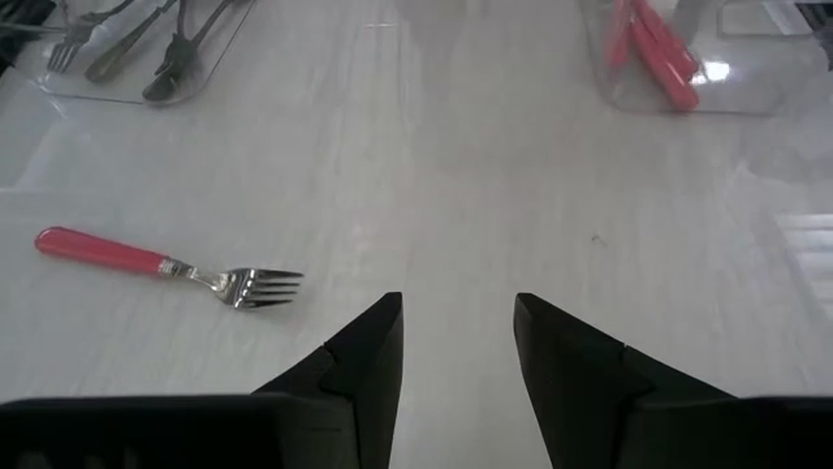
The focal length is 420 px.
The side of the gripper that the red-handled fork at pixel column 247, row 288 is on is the left.
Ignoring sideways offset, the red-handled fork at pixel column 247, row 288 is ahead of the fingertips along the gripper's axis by 7.1 cm.
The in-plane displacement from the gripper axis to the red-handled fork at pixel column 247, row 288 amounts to 8.7 cm left and 3.0 cm down.
